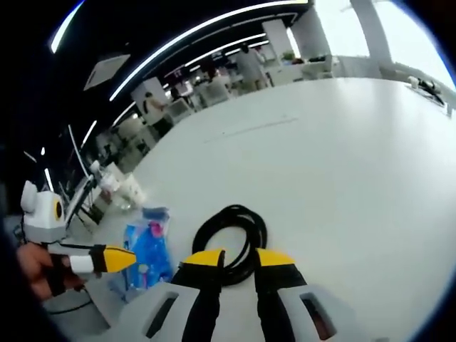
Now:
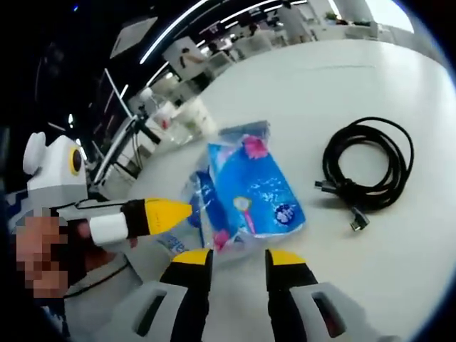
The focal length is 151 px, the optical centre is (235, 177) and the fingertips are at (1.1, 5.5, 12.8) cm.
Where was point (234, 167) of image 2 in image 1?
[143, 242]
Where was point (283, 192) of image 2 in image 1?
[165, 263]
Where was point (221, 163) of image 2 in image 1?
[135, 239]
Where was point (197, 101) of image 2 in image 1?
[130, 176]
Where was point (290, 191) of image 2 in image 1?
[169, 264]
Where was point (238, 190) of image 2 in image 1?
[142, 259]
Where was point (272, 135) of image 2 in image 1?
[172, 217]
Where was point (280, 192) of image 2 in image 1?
[164, 264]
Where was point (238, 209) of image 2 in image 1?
[140, 273]
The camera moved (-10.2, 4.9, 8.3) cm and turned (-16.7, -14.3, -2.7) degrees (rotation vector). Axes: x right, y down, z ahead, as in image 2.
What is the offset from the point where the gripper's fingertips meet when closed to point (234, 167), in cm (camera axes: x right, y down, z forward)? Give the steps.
Same point in image 1: (143, 242)
Lens distortion: too large to triangulate
Depth ≈ 17.1 cm
Right of the camera = (x - centre x) × depth / focal length = (234 - 235) × 17.1 / 151 = -0.1 cm
Down from the camera = (y - centre y) × depth / focal length = (167 - 177) × 17.1 / 151 = -1.1 cm
From the fingertips = (right, down, depth) - fingertips = (-0.1, -1.1, 17.1) - (1.1, 5.5, 12.8) = (-1.2, -6.6, 4.3) cm
Would the fingertips close on that exact spot? no
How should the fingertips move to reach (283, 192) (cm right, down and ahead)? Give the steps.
Same point in image 1: (165, 263)
Lens distortion: too large to triangulate
Depth ≈ 14.0 cm
Right of the camera = (x - centre x) × depth / focal length = (283 - 235) × 14.0 / 151 = 4.5 cm
Down from the camera = (y - centre y) × depth / focal length = (192 - 177) × 14.0 / 151 = 1.4 cm
From the fingertips = (right, down, depth) - fingertips = (4.5, 1.4, 14.0) - (1.1, 5.5, 12.8) = (3.4, -4.1, 1.2) cm
Would the fingertips close on that exact spot? no
